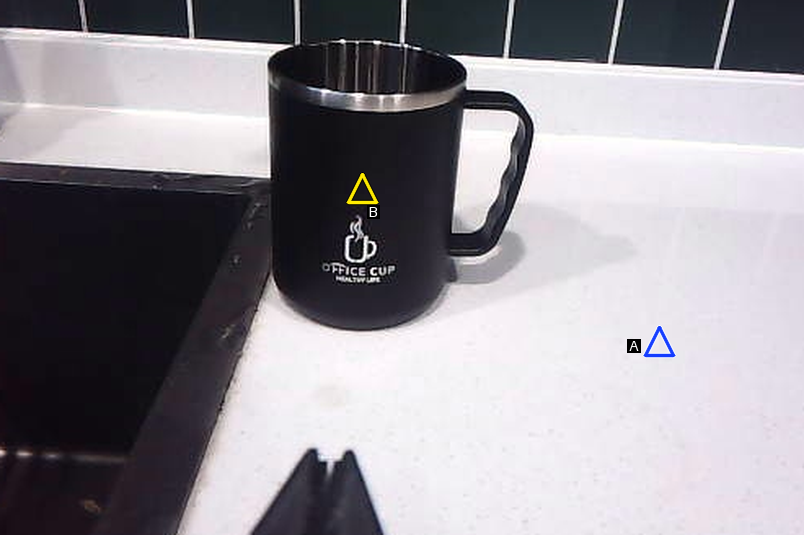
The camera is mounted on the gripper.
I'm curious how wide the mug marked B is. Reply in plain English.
Probably around 112 mm.
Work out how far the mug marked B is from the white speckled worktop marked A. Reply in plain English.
Just about 153 mm.
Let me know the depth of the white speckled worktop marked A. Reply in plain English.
I'd estimate 333 mm.
